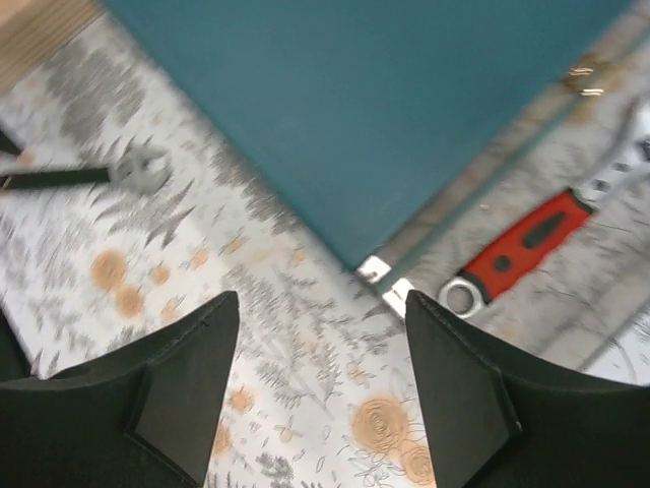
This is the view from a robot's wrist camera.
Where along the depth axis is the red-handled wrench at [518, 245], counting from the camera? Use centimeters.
29.6 cm
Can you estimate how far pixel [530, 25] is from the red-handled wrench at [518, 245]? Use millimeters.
159 mm
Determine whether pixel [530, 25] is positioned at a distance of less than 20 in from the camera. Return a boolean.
true
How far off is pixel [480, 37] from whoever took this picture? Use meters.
0.187 m
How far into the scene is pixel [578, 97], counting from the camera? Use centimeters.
32.9 cm
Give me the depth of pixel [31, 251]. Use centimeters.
40.8 cm
